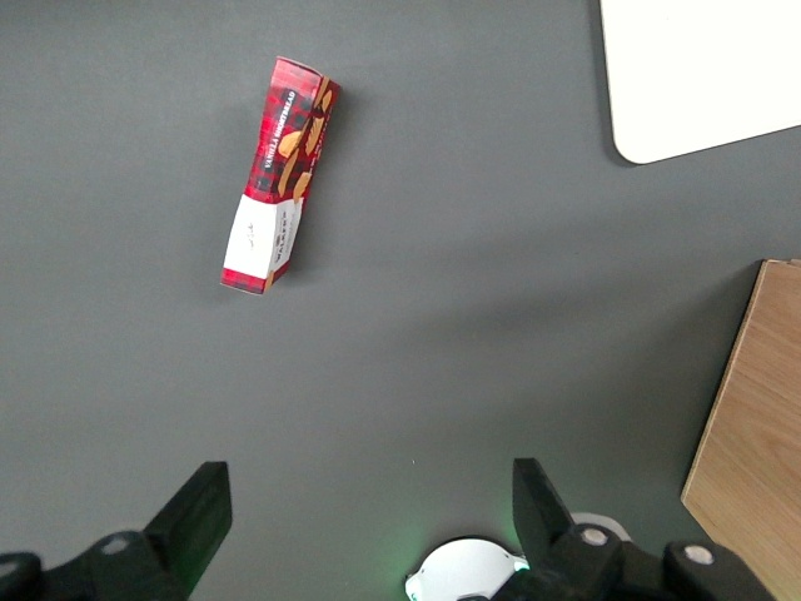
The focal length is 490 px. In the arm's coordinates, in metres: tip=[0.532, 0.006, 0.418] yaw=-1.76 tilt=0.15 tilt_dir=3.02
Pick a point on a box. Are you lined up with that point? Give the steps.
Box: at (302, 97)
Where the gripper would land: (387, 240)
Error right in the picture ≈ -0.072 m
Error up in the picture ≈ 0.145 m
Picture right, in the arm's axes = (cos(yaw), sin(yaw)) = (cos(-1.76), sin(-1.76)) = (-0.188, -0.982)
Picture up, in the arm's axes = (-sin(yaw), cos(yaw)) = (0.982, -0.188)
Move = error right × picture right + error up × picture up = -0.072 × (-0.188, -0.982) + 0.145 × (0.982, -0.188) = (0.156, 0.043) m
Target = tip + move = (0.532, 0.006) + (0.156, 0.043) = (0.688, 0.049) m
Length of the move = √(0.156² + 0.043²) = 0.162 m
Lined up (within 0.02 m)? 0.162 ≥ 0.02, so no
